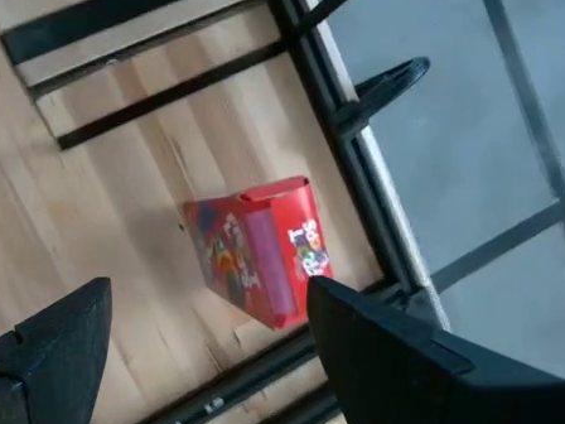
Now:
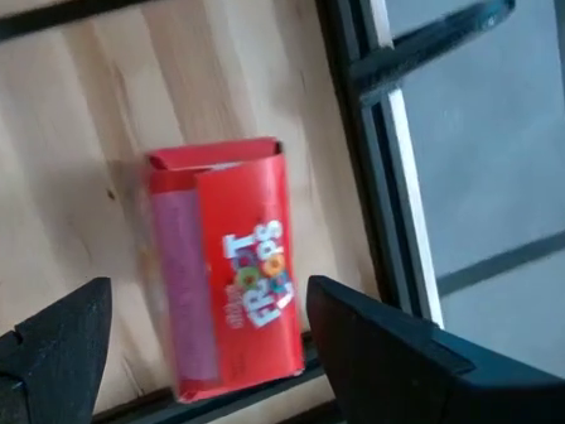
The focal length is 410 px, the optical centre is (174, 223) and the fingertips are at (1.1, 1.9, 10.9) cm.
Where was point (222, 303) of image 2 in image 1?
[292, 267]
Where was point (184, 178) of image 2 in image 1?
[261, 203]
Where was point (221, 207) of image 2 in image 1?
[284, 215]
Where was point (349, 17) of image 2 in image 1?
[324, 85]
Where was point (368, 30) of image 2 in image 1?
[339, 92]
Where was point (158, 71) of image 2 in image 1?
[202, 139]
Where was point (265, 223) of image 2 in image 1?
[307, 221]
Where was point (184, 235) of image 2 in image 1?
[267, 234]
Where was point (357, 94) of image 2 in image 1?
[339, 134]
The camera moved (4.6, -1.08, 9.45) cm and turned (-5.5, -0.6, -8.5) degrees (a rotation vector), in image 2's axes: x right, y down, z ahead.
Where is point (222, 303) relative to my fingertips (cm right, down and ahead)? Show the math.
Same point in image 1: (292, 267)
Lens distortion: small
Corrected for the turn = (292, 267) rotated by (5.5, 0.6, 8.5) degrees = (291, 245)
Disparity in x = 291 - 222 = 69 px
Pixels from centre = 291 - 174 = 117 px
Depth = (focal length · move right - pixels from centre · move ahead) / disparity = (410 · 4.6 - 117 · 9.45) / 69 = (1886 - 1105.65) / 69 = 780.35 / 69 = 11.3 cm
Right of the camera = (x - centre x) · depth / focal length = (222 - 174) · 11.3 / 410 = 1.3 cm
Down from the camera = (y - centre y) · depth / focal length = (303 - 223) · 11.3 / 410 = 2.2 cm
Offset = (right, down, depth) - fingertips = (1.3, 2.2, 11.3) - (1.1, 1.9, 10.9) = (0.2, 0.3, 0.4) cm
Between the fingers? yes
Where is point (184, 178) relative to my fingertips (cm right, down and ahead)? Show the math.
Same point in image 1: (261, 203)
Lens distortion: small
Corrected for the turn = (261, 203) rotated by (5.5, 0.6, 8.5) degrees = (271, 177)
Disparity in x = 271 - 184 = 87 px
Pixels from centre = 271 - 174 = 97 px
Depth = (focal length · move right - pixels from centre · move ahead) / disparity = (410 · 4.6 - 97 · 9.45) / 87 = (1886 - 916.65) / 87 = 969.35 / 87 = 11.1 cm
Right of the camera = (x - centre x) · depth / focal length = (184 - 174) · 11.1 / 410 = 0.3 cm
Down from the camera = (y - centre y) · depth / focal length = (178 - 223) · 11.1 / 410 = -1.2 cm
Offset = (right, down, depth) - fingertips = (0.3, -1.2, 11.1) - (1.1, 1.9, 10.9) = (-0.8, -3.1, 0.2) cm
Between the fingers? no
